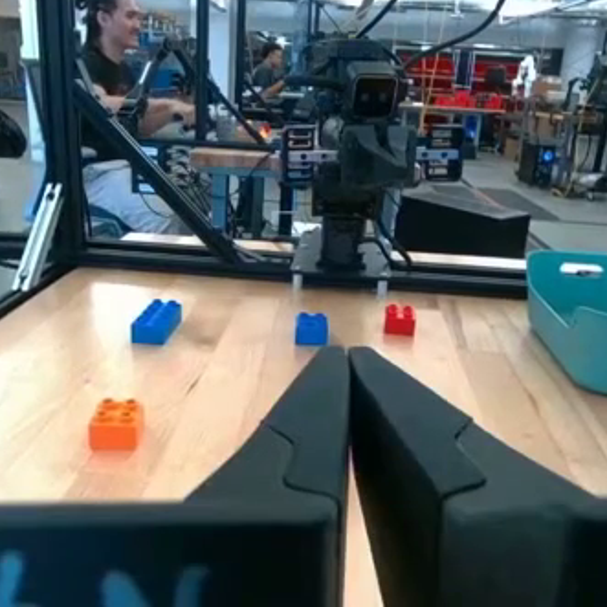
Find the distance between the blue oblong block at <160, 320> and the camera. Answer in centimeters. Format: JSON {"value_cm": 59.1}
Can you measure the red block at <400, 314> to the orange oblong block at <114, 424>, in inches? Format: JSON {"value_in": 13.1}
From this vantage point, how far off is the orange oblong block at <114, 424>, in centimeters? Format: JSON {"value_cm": 41.2}
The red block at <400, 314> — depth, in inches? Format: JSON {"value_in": 25.1}
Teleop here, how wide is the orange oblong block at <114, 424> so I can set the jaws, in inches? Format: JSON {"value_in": 1.4}
